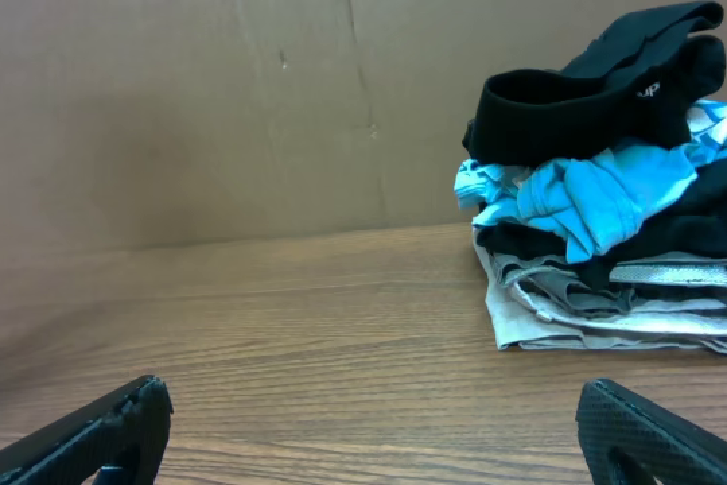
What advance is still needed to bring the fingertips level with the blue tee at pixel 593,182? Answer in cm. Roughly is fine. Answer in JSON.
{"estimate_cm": 24}
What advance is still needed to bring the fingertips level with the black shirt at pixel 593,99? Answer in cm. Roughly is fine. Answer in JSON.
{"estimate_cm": 23}
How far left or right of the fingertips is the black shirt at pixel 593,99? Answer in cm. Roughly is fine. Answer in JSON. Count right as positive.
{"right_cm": 14}
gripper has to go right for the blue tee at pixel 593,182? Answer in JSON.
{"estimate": true}
